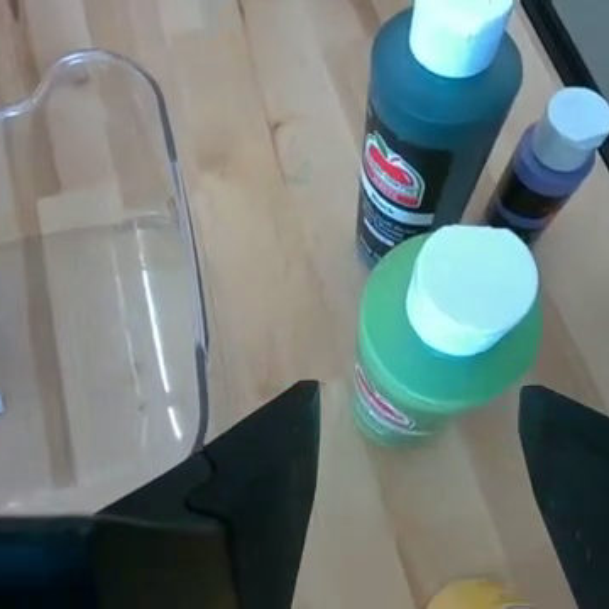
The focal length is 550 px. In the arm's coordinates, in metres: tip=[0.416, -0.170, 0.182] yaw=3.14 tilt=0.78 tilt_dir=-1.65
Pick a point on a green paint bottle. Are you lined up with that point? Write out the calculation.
Green paint bottle: at (452, 322)
Where the gripper would land if lowered vertically: (369, 495)
Gap right in the image ≈ 0.007 m
Gap up in the image ≈ 0.018 m
Image right, in the arm's axes = (cos(yaw), sin(yaw)) = (cos(3.14), sin(3.14)) = (-1.000, 0.002)
Image up, in the arm's axes = (-sin(yaw), cos(yaw)) = (-0.002, -1.000)
Move = gap right × image right + gap up × image up = 0.007 × (-1.000, 0.002) + 0.018 × (-0.002, -1.000) = (-0.007, -0.018) m
Target = tip + move = (0.416, -0.170) + (-0.007, -0.018) = (0.409, -0.188) m
Distance to move = √((-0.007)² + (-0.018)²) = 0.019 m
Lined up (within 0.02 m)? 0.019 < 0.02, so yes
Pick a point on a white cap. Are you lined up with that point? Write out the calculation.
White cap: at (474, 285)
Where the gripper would land if lowered vertically: (369, 495)
Gap right in the image ≈ 0.012 m
Gap up in the image ≈ 0.026 m
Image right, in the arm's axes = (cos(yaw), sin(yaw)) = (cos(3.14), sin(3.14)) = (-1.000, 0.002)
Image up, in the arm's axes = (-sin(yaw), cos(yaw)) = (-0.002, -1.000)
Move = gap right × image right + gap up × image up = 0.012 × (-1.000, 0.002) + 0.026 × (-0.002, -1.000) = (-0.012, -0.026) m
Target = tip + move = (0.416, -0.170) + (-0.012, -0.026) = (0.404, -0.196) m
Distance to move = √((-0.012)² + (-0.026)²) = 0.029 m
Lined up (within 0.02 m)? 0.029 ≥ 0.02, so no
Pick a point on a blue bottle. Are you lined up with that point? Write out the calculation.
Blue bottle: at (444, 51)
Where the gripper would land if lowered vertically: (369, 495)
Gap right in the image ≈ 0.012 m
Gap up in the image ≈ 0.105 m
Image right, in the arm's axes = (cos(yaw), sin(yaw)) = (cos(3.14), sin(3.14)) = (-1.000, 0.002)
Image up, in the arm's axes = (-sin(yaw), cos(yaw)) = (-0.002, -1.000)
Move = gap right × image right + gap up × image up = 0.012 × (-1.000, 0.002) + 0.105 × (-0.002, -1.000) = (-0.012, -0.105) m
Target = tip + move = (0.416, -0.170) + (-0.012, -0.105) = (0.404, -0.275) m
Distance to move = √((-0.012)² + (-0.105)²) = 0.106 m
Lined up (within 0.02 m)? 0.106 ≥ 0.02, so no
